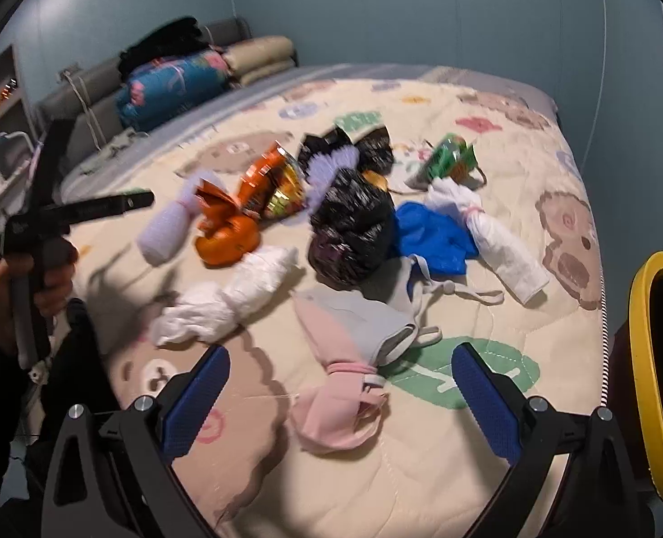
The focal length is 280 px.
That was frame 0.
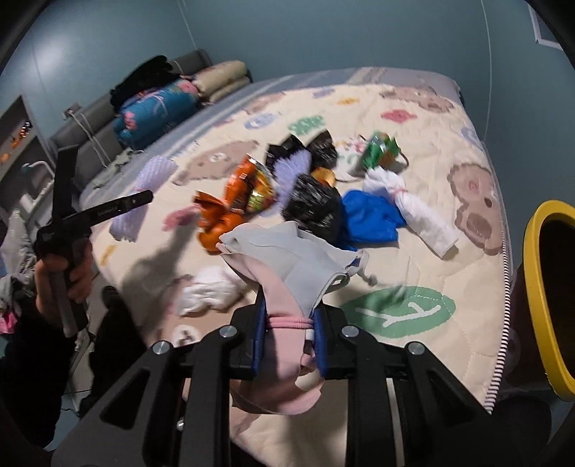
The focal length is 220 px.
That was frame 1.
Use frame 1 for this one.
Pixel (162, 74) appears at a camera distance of 44 in.
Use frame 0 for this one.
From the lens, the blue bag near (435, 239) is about 8 in away.
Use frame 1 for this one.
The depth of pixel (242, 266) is 5 in.
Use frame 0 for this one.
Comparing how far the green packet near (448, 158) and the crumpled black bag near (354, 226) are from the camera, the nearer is the crumpled black bag.
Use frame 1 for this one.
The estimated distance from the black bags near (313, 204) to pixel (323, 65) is 71 in.
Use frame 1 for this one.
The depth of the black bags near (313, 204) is 8 in.
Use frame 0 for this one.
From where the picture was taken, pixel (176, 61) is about 40 in away.
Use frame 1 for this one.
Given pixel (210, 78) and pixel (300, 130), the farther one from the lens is pixel (210, 78).
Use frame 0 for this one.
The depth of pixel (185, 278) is 10 in.
